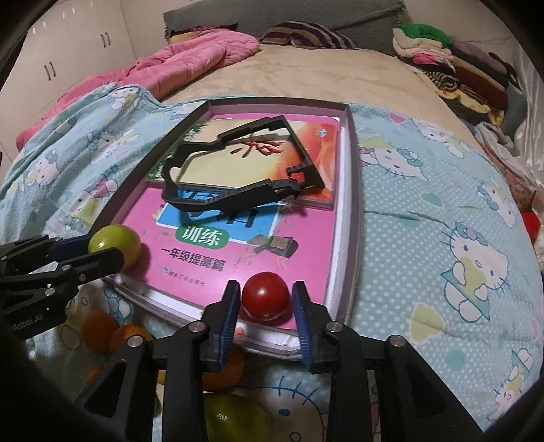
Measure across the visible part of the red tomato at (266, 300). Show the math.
Physical size ≈ 2.9 cm
Edge pixels: (266, 323), (268, 271)
Apparent size = sqrt((268 - 266)^2 + (323 - 271)^2) = 52 px
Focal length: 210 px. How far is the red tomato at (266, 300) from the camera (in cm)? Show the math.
Distance from the camera = focal length * physical size / apparent size = 210 * 2.9 / 52 = 11.7 cm
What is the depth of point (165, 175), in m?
0.174
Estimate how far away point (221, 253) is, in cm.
15.8
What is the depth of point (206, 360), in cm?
6.1
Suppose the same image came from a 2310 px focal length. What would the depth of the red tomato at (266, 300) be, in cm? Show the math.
Distance from the camera = focal length * physical size / apparent size = 2310 * 2.9 / 52 = 128.8 cm
